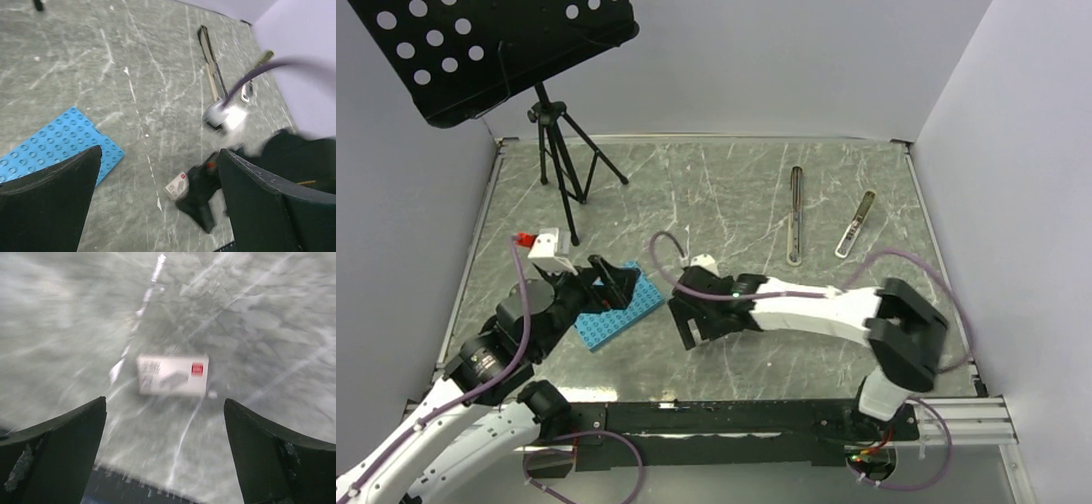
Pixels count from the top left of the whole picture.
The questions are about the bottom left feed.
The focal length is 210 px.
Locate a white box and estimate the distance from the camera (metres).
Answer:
(172,375), 0.161 metres

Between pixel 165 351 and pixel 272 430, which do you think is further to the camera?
pixel 165 351

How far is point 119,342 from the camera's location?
0.170 meters

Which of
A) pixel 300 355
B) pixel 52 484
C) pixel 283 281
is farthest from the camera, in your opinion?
pixel 300 355

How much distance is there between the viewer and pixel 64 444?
0.303ft

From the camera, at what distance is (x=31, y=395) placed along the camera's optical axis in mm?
199

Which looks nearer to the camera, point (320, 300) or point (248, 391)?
point (320, 300)

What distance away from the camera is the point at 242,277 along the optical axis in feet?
0.474

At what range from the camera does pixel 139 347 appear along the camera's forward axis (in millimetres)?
171

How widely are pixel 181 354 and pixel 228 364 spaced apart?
40 mm

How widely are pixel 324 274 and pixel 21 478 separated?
0.200 metres

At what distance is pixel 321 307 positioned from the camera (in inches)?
5.86

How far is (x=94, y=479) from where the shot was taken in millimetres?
238

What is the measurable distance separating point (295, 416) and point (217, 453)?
0.271ft

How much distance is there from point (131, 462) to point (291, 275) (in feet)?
0.732

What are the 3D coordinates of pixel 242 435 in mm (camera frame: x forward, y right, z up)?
(110, 38, -31)

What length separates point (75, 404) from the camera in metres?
0.199

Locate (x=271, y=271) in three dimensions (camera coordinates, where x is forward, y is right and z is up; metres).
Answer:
(0.142, 0.069, 0.073)
